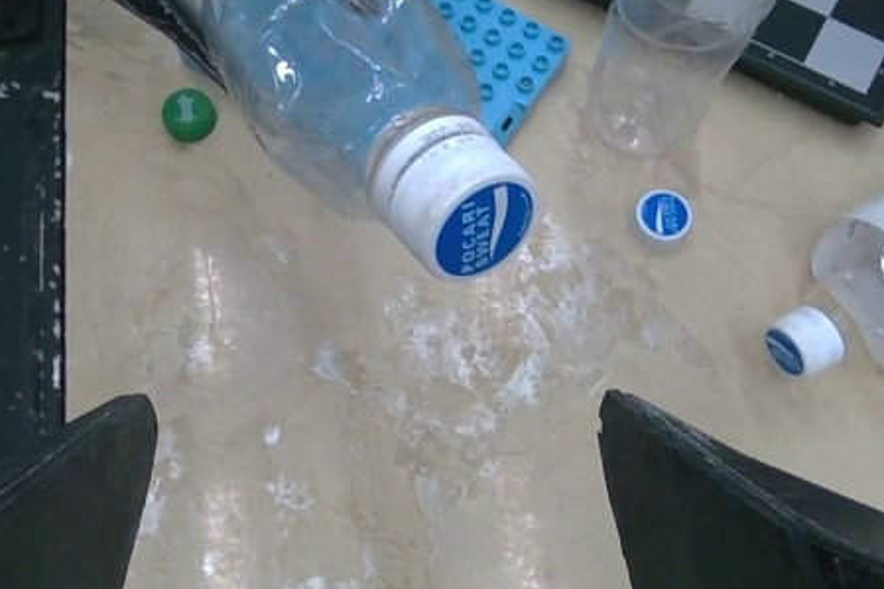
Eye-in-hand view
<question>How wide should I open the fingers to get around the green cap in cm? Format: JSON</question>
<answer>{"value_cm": 3.0}</answer>
